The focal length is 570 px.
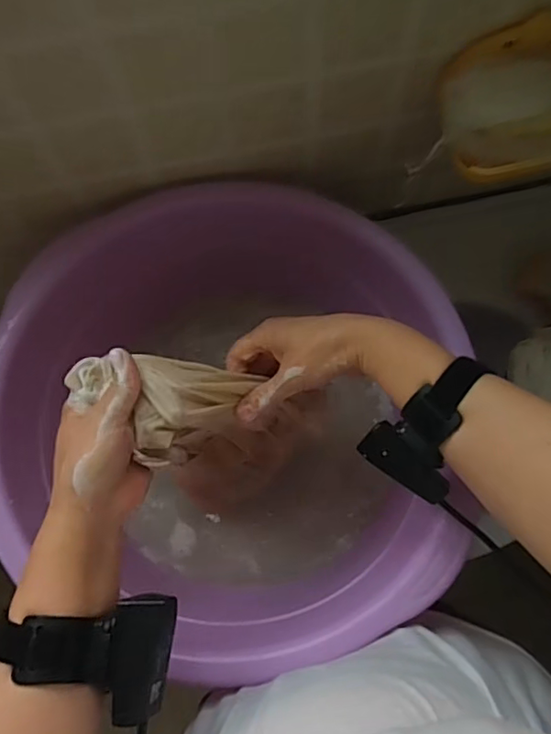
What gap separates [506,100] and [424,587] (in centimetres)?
39.4

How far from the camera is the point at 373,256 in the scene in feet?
1.763

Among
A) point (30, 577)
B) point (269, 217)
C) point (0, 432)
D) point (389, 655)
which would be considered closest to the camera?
point (30, 577)

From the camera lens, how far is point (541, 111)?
45.7 cm

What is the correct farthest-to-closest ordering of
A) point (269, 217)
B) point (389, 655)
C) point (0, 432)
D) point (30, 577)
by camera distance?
1. point (269, 217)
2. point (0, 432)
3. point (389, 655)
4. point (30, 577)

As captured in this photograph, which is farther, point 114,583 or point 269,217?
point 269,217

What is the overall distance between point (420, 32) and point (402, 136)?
0.410 ft

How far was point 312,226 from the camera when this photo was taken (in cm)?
56.2

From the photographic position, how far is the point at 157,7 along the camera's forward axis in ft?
1.235

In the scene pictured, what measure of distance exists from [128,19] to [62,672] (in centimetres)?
40.6

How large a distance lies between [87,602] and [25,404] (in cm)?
22.8

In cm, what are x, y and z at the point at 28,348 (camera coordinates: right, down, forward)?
(-22.1, -1.6, 51.8)

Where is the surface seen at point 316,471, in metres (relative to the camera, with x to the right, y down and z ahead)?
(0.043, 0.108, 0.579)

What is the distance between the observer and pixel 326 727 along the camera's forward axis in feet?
1.090

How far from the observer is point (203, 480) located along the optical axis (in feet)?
1.867

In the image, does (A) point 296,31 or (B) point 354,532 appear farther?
(B) point 354,532

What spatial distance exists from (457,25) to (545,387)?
1.099 feet

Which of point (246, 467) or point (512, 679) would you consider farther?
point (246, 467)

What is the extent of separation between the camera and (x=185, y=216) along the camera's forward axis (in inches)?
22.55

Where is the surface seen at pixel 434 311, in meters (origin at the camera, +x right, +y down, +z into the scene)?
(0.143, -0.050, 0.507)

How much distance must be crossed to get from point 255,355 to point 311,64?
0.230 meters

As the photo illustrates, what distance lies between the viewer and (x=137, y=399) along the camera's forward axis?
0.406m

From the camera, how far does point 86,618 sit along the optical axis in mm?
347
